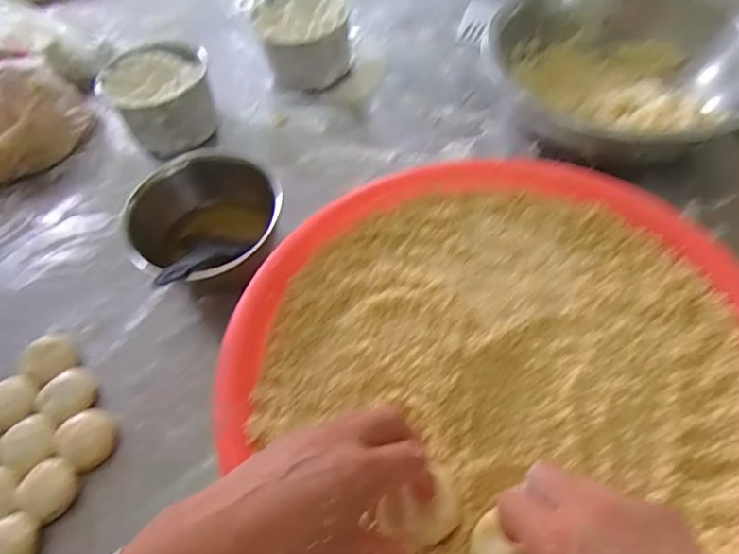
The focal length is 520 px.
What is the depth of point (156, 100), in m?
0.693
